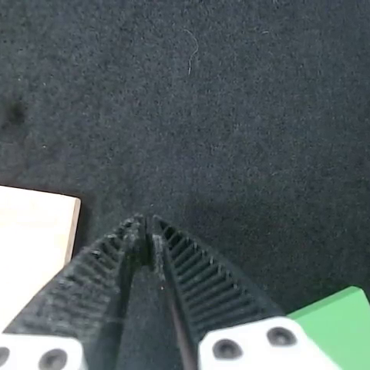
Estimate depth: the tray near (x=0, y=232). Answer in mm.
Close to 146 mm.
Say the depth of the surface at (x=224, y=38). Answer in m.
It's about 0.16 m away.
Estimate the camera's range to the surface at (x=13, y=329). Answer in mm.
Depth: 81 mm.
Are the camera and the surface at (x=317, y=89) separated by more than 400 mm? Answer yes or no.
No
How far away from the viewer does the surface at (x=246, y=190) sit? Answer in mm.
It's roughly 156 mm from the lens.
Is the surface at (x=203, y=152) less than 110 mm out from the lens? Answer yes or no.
No
